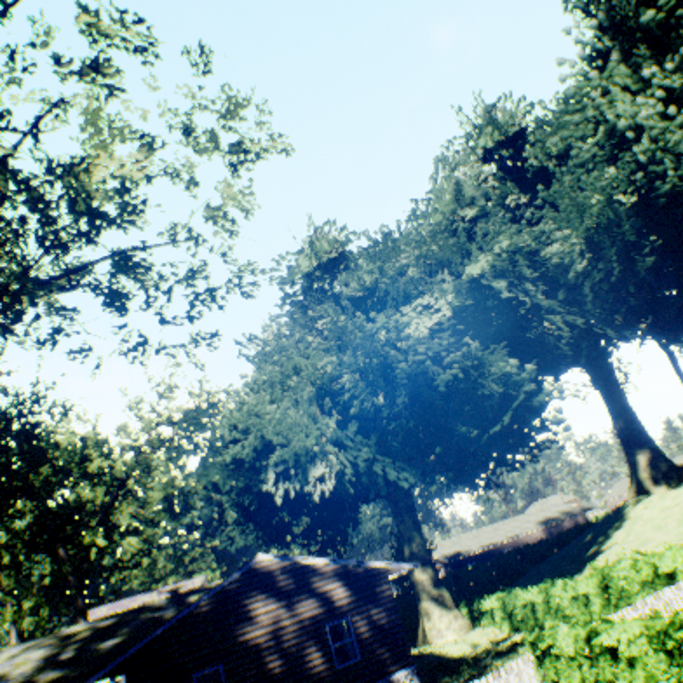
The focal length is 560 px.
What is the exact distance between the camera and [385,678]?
71.9 ft

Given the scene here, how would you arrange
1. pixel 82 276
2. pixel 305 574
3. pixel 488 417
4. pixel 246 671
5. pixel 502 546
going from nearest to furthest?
1. pixel 82 276
2. pixel 246 671
3. pixel 305 574
4. pixel 488 417
5. pixel 502 546

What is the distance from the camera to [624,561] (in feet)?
65.1

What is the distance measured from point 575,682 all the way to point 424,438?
64.2 ft

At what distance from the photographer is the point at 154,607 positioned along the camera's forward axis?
983 inches

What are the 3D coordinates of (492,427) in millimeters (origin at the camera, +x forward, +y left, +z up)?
(28200, -7812, -4355)

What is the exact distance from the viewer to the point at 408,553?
34000mm

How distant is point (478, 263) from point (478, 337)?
4.01m

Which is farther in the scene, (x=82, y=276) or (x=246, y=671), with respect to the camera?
(x=246, y=671)

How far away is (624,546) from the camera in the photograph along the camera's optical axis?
29.5 metres

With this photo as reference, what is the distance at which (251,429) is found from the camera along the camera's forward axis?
3074cm

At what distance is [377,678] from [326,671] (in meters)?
2.03

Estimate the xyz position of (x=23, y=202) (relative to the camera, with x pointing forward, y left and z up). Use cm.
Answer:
(1550, 846, 376)

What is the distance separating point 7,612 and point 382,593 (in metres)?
27.6

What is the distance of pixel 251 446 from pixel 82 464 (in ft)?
57.5

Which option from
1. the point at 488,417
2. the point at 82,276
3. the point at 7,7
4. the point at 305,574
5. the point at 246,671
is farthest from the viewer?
the point at 488,417

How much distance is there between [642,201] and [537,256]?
748 cm

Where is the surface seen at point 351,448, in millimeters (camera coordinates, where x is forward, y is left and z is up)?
(31260, -672, -5882)

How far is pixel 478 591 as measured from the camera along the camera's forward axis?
50.1 m

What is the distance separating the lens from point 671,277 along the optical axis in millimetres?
30932

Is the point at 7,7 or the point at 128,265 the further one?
the point at 128,265

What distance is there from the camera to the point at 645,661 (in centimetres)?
1121

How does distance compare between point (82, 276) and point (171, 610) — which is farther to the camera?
point (171, 610)
